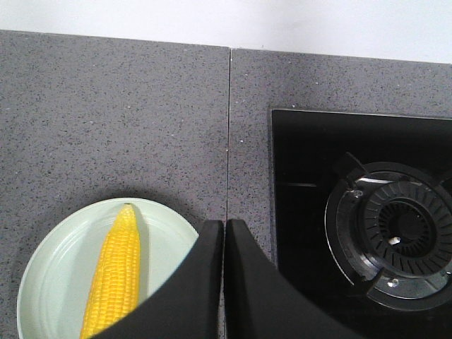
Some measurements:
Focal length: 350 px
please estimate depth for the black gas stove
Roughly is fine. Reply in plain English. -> About 42 cm.
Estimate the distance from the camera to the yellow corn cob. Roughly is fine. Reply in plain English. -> Maybe 34 cm.
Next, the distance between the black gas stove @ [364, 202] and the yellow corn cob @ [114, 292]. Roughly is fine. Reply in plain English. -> Estimated: 29 cm.
